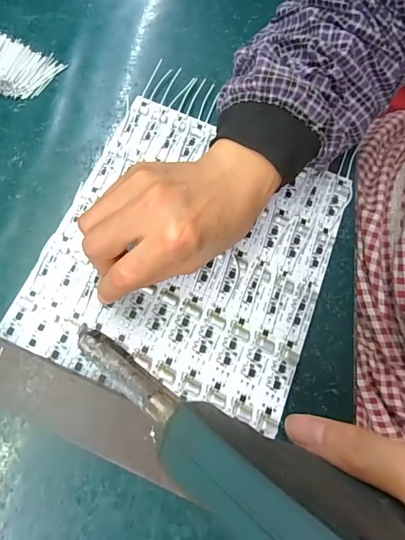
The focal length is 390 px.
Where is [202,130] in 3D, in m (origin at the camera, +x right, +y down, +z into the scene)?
(-0.002, -0.124, 0.319)

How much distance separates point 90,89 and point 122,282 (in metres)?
0.204

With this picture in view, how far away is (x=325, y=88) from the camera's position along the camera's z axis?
25.8 centimetres

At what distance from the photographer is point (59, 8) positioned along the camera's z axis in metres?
0.338

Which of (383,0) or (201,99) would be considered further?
(201,99)

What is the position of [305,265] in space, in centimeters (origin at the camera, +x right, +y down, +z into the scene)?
(7.4, -0.9, 30.6)

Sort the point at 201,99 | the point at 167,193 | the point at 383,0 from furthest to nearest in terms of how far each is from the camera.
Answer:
the point at 201,99 > the point at 383,0 > the point at 167,193

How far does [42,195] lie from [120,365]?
162 millimetres

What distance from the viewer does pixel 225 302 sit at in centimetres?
29.0

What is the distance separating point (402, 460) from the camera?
0.590 feet

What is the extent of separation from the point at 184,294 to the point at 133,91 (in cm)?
18.8

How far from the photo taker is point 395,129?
42.7 centimetres

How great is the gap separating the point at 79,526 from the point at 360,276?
0.291 m

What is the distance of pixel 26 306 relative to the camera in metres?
0.266

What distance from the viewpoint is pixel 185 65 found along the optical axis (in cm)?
33.6

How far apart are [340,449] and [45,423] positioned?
164 mm

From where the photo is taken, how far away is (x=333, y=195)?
1.059 ft

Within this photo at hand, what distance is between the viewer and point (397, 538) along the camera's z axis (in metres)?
0.152

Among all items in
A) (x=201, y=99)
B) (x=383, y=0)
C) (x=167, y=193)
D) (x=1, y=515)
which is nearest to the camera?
(x=167, y=193)

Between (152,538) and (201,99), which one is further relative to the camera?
(201,99)

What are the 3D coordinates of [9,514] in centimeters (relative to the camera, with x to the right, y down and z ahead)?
(-11.7, 14.1, 23.9)

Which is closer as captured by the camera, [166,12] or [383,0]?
[383,0]

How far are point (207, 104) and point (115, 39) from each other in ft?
0.376
